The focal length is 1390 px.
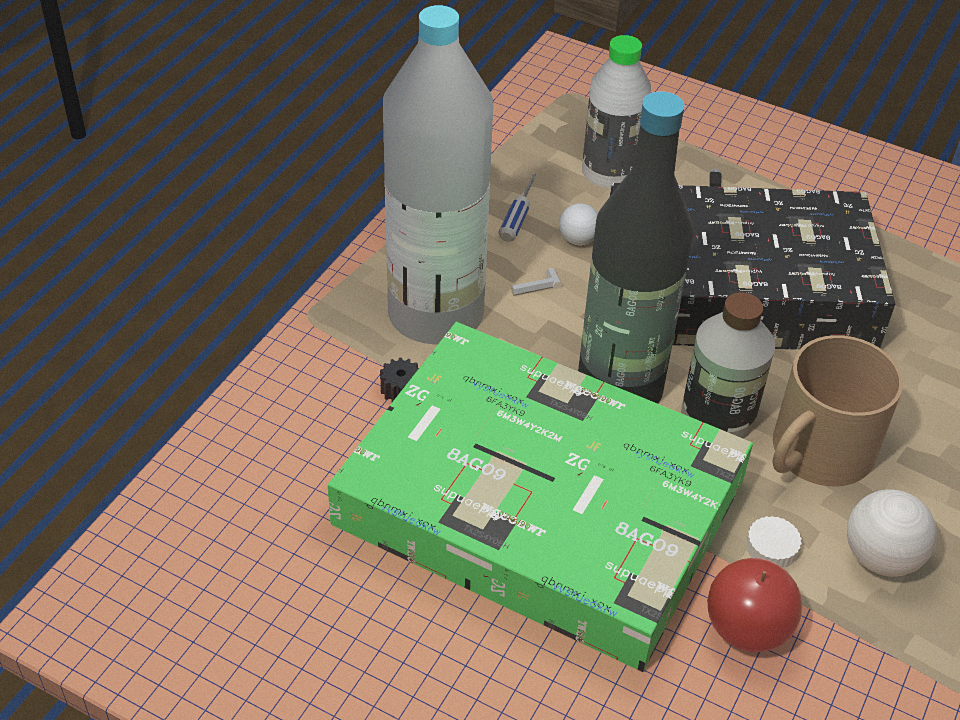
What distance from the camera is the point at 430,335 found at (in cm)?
123.7

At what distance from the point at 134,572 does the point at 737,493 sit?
48.4 cm

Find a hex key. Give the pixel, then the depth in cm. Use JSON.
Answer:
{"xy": [538, 284], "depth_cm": 129.0}

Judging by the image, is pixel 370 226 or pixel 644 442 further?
pixel 370 226

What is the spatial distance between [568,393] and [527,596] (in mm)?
186

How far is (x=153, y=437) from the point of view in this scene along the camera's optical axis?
2.151 m

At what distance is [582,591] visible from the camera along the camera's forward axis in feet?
3.306

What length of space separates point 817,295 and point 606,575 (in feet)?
1.155

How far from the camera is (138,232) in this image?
2471 mm

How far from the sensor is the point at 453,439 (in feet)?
3.614

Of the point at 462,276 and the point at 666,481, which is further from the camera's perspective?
the point at 462,276

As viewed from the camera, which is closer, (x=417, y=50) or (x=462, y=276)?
(x=417, y=50)

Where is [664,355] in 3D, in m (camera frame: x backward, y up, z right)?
(-1.153, 0.004, 0.153)

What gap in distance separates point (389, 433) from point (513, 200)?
35.3 centimetres

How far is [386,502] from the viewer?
105.7 cm

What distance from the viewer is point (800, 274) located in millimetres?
1229

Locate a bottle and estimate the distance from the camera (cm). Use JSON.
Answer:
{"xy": [639, 262], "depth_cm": 106.0}

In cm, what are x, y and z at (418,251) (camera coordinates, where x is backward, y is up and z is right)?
(-116.6, 9.1, -5.2)

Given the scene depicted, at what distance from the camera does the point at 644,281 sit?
1.074m
